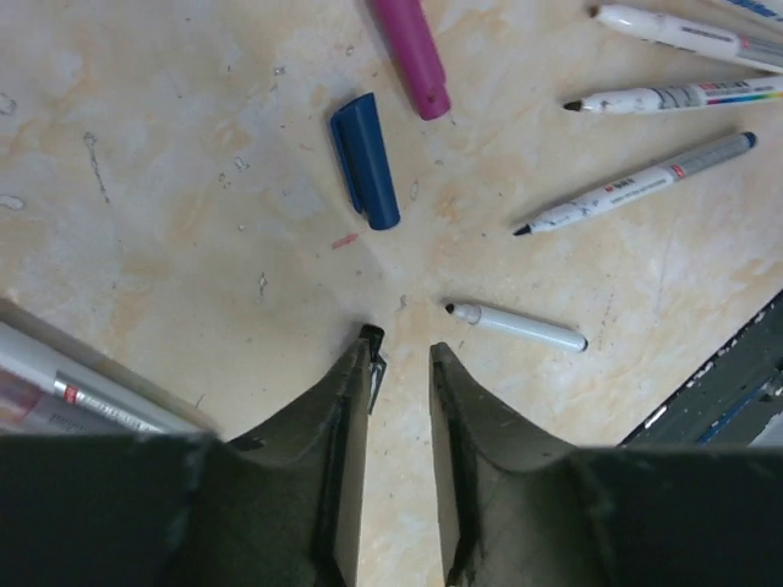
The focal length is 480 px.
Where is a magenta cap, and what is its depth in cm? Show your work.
Location: (433, 94)
Edge pixels: (399, 61), (436, 48)
Size in pixels = √((436 − 399)² + (61 − 48)²) = 39 px
Physical size ≈ 1.2 cm
Depth = focal length × physical size / size in pixels = 480 × 1.2 / 39 = 14.8 cm
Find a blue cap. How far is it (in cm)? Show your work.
Location: (357, 135)
Edge pixels: (350, 102), (378, 229)
Size in pixels = √((378 − 350)² + (229 − 102)²) = 130 px
Physical size ≈ 4.0 cm
Depth = focal length × physical size / size in pixels = 480 × 4.0 / 130 = 14.8 cm
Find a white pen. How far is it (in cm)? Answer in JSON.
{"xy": [683, 165], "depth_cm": 20.8}
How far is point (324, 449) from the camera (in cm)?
7.2
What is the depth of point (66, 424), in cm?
13.8
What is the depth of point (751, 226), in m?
0.263
